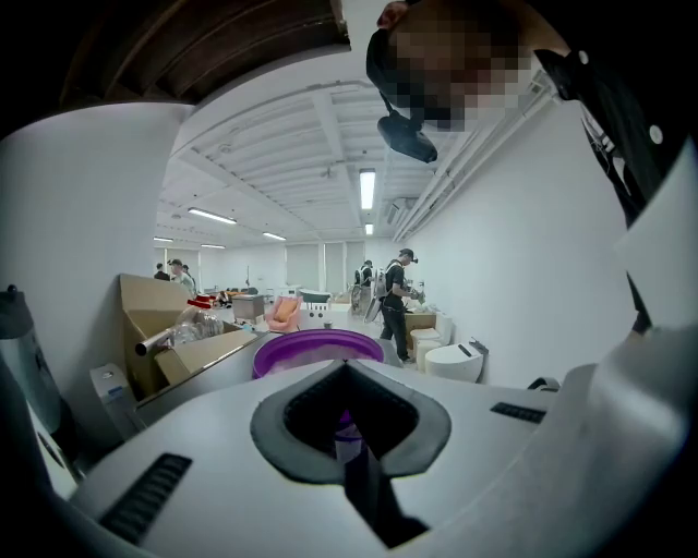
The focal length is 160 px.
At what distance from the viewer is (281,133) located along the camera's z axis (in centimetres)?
135.2

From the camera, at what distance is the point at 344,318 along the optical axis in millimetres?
3395

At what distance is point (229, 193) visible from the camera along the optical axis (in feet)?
7.923

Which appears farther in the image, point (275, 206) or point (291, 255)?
point (291, 255)

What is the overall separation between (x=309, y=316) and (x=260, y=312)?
1797 millimetres

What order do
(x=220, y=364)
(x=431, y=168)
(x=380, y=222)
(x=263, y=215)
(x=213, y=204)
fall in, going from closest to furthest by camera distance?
(x=220, y=364), (x=431, y=168), (x=213, y=204), (x=263, y=215), (x=380, y=222)

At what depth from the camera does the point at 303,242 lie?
191.02 inches

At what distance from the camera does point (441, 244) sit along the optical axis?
2.779m

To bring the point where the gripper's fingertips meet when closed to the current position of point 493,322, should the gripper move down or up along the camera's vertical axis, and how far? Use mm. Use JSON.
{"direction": "down", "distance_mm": 403}

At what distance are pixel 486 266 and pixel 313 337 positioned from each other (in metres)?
2.123

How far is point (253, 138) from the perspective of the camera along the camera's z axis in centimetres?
134.5

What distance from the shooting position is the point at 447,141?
1303mm

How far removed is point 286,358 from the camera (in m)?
0.239

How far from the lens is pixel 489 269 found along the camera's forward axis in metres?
1.500

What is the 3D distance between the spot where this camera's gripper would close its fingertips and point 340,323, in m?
3.424

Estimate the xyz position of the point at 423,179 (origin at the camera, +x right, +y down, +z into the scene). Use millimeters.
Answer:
(1299, -1652, 2287)

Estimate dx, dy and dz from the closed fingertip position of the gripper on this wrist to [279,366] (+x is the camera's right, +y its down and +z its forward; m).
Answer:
(-0.102, 0.074, 0.107)

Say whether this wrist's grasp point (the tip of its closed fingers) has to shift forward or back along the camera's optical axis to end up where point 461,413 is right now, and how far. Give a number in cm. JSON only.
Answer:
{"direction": "back", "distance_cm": 6.9}

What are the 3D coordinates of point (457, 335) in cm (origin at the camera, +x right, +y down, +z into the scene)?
(173.7, 84.3, 216.4)

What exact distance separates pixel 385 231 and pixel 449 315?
3022 mm

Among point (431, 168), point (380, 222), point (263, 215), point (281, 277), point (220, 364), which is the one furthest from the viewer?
point (281, 277)

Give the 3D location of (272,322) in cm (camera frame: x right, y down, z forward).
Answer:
(-140.7, 82.1, 302.6)

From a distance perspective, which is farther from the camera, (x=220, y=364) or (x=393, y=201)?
(x=393, y=201)

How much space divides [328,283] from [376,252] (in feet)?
5.703

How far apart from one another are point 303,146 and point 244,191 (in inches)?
52.65

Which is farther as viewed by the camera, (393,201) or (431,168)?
(393,201)

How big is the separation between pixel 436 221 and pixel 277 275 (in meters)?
4.384
